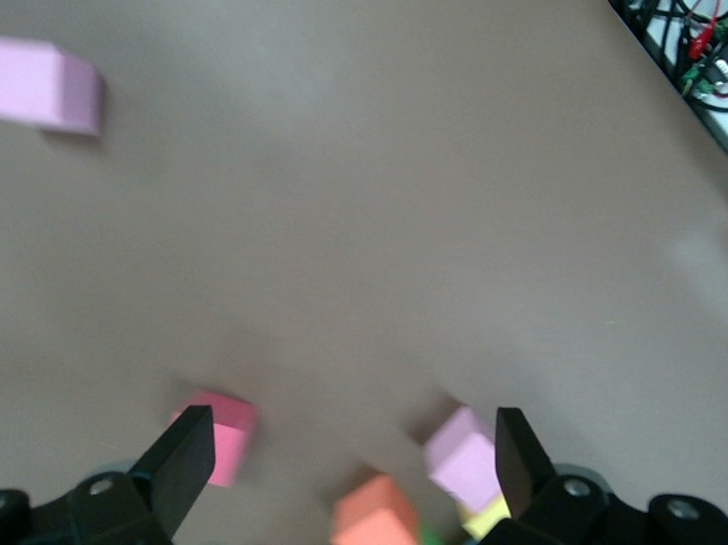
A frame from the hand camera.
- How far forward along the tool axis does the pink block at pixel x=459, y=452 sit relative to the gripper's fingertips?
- 27.7 centimeters
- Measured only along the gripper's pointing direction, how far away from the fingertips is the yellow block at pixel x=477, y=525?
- 27.7 centimeters
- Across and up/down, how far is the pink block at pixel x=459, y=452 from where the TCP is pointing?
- right 8.1 centimeters / down 15.2 centimeters
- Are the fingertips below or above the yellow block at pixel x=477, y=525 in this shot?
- above
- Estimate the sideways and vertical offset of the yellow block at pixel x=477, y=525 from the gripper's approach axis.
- right 10.0 centimeters / down 22.6 centimeters
